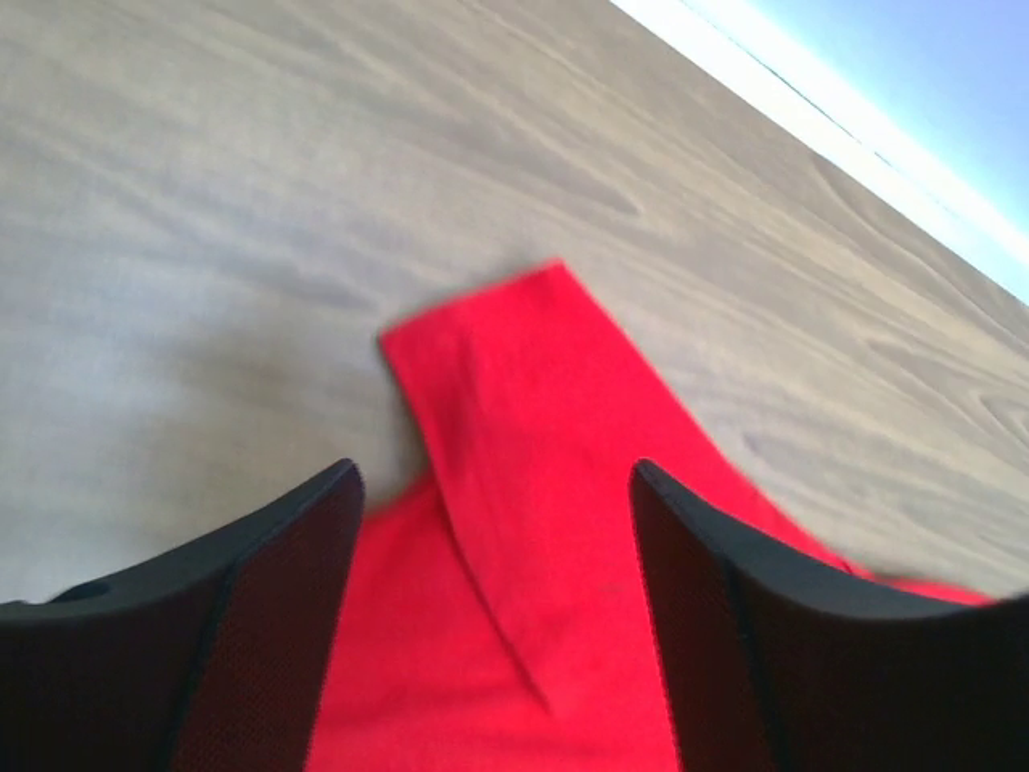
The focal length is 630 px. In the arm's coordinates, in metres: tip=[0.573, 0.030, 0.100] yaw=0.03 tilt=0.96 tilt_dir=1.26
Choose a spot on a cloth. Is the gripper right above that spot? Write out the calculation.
Cloth: pixel (494, 650)
Going straight down, the gripper lands at: (406, 449)
Gap right in the picture: about 0.033 m
Gap up in the picture: about -0.076 m
Picture right, in the arm's axes = (cos(yaw), sin(yaw)) = (cos(0.03), sin(0.03)) = (1.000, 0.030)
Picture up, in the arm's axes = (-sin(yaw), cos(yaw)) = (-0.030, 1.000)
Move = gap right * picture right + gap up * picture up = 0.033 * (1.000, 0.030) + (-0.076) * (-0.030, 1.000) = (0.035, -0.075) m
New position = tip + move = (0.573, 0.030) + (0.035, -0.075) = (0.608, -0.045) m
Distance to move = sqrt(0.035^2 + (-0.075)^2) = 0.083 m
Lined up (within 0.02 m)? 0.083 >= 0.02, so no
